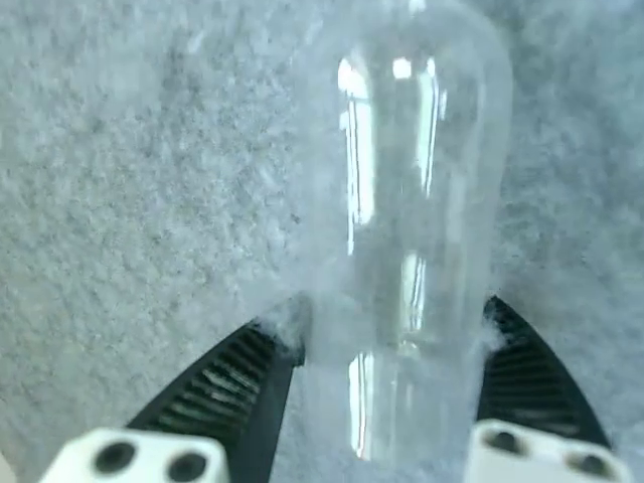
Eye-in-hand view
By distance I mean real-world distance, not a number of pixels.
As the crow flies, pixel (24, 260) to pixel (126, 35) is 11.2 centimeters.
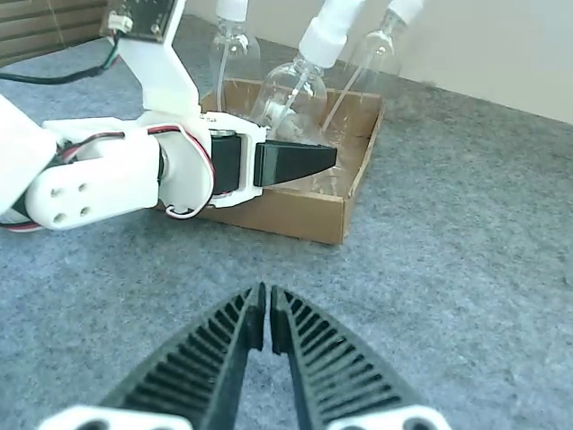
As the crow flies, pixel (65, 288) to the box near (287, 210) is 14.3 centimeters.
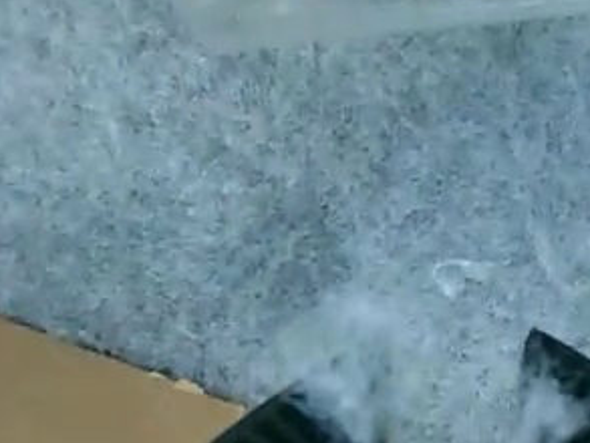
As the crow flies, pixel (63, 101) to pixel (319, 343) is 6.2 centimeters.
